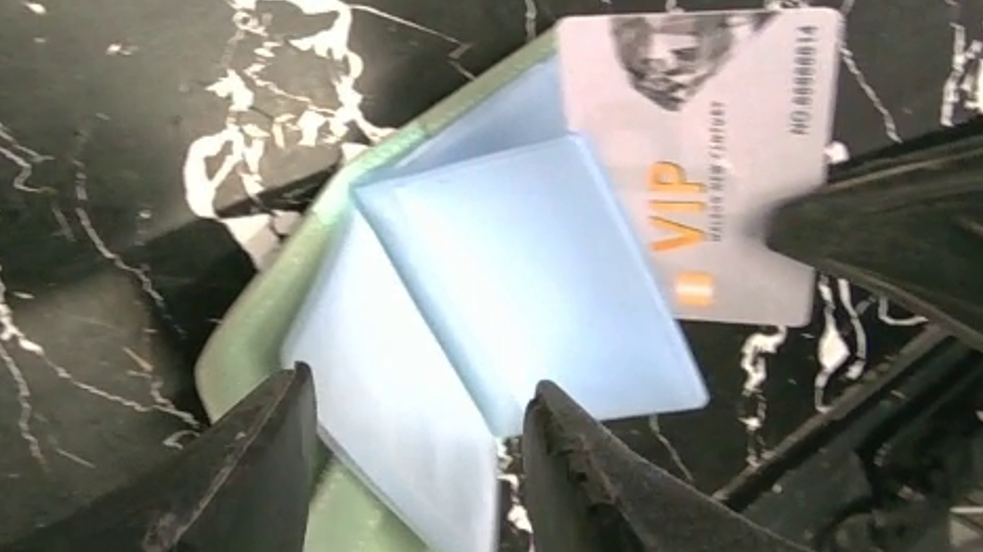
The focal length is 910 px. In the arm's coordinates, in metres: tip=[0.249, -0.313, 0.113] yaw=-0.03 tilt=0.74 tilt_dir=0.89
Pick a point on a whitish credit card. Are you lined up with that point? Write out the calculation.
Whitish credit card: pixel (700, 87)
Going straight down, the gripper lands at: (233, 243)
Gap right in the image ≈ 0.075 m
Gap up in the image ≈ 0.042 m
Image right, in the arm's axes = (cos(yaw), sin(yaw)) = (cos(-0.03), sin(-0.03)) = (1.000, -0.030)
Image up, in the arm's axes = (-sin(yaw), cos(yaw)) = (0.030, 1.000)
Move = gap right · image right + gap up · image up = 0.075 · (1.000, -0.030) + 0.042 · (0.030, 1.000) = (0.076, 0.040) m
New position = tip + move = (0.249, -0.313) + (0.076, 0.040) = (0.325, -0.273) m
Length of the move = √(0.076² + 0.040²) = 0.086 m
Lined up (within 0.02 m)? 0.086 ≥ 0.02, so no
